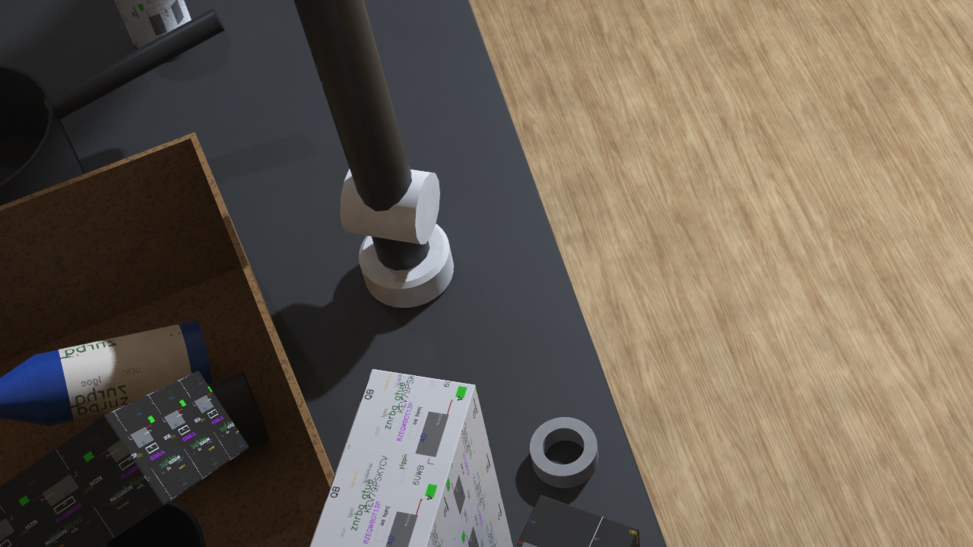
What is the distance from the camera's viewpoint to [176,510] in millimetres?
1031

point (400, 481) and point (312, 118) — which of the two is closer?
point (400, 481)

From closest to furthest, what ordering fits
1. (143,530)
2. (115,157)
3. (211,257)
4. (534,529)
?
1. (534,529)
2. (143,530)
3. (211,257)
4. (115,157)

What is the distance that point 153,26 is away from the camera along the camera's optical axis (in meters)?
1.399

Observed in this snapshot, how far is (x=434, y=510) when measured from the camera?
775 mm

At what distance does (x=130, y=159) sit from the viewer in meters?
1.128

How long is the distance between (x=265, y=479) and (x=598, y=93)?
119.8cm

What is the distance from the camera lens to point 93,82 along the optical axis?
50.65 inches

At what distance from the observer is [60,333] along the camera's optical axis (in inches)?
48.72

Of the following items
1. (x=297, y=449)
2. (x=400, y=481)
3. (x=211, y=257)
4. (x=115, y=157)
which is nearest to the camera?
(x=400, y=481)

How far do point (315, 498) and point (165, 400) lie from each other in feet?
0.775

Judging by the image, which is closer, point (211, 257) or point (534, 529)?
point (534, 529)

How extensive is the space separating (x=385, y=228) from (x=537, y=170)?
99.2cm

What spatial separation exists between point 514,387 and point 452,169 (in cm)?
24.4

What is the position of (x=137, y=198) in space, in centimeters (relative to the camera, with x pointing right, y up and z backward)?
(-28.0, 6.0, -115.9)

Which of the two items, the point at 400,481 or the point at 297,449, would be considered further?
the point at 297,449

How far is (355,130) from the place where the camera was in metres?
1.059

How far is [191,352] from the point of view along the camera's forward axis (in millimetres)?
1130

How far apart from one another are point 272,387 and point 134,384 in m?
0.119

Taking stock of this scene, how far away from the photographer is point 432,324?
47.55 inches

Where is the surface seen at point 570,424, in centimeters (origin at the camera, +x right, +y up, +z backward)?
(6.5, -11.6, -111.2)

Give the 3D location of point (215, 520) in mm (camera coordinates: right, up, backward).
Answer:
(-210, -191, -1118)

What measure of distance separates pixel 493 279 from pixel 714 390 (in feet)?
2.324
